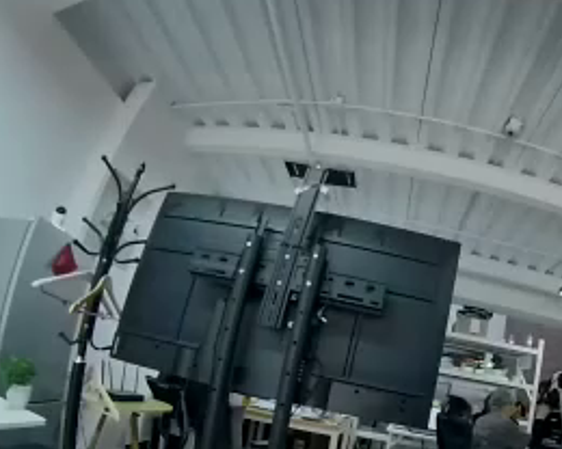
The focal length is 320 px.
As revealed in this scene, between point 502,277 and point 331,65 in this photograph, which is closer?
point 331,65

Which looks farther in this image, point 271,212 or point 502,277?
point 502,277

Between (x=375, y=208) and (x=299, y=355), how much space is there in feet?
8.98

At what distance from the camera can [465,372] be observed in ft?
8.73

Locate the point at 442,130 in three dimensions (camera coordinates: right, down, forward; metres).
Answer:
(1.062, -0.729, 2.233)

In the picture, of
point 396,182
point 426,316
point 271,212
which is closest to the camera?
point 426,316

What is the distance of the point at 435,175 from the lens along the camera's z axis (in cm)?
236.4

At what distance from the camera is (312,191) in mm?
1178

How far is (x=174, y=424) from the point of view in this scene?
2477 mm

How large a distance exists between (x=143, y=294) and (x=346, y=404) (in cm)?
86.5

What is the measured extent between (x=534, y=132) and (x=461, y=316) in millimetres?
1964

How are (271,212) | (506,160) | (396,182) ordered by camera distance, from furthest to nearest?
(396,182), (506,160), (271,212)

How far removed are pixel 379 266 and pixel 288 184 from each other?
260.4 centimetres

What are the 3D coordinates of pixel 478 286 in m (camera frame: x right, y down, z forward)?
(2.291, 0.600, 3.370)

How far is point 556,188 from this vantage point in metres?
2.01

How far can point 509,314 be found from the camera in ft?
10.34

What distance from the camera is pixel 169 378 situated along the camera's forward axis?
2.48 meters

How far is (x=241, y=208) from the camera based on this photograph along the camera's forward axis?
4.445 feet

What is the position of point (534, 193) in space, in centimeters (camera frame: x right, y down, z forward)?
(179.5, -38.3, 203.9)

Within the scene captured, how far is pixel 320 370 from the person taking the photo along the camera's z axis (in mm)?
950

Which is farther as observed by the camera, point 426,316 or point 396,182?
point 396,182

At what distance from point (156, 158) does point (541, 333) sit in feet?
14.55

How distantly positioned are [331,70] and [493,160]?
130.4cm
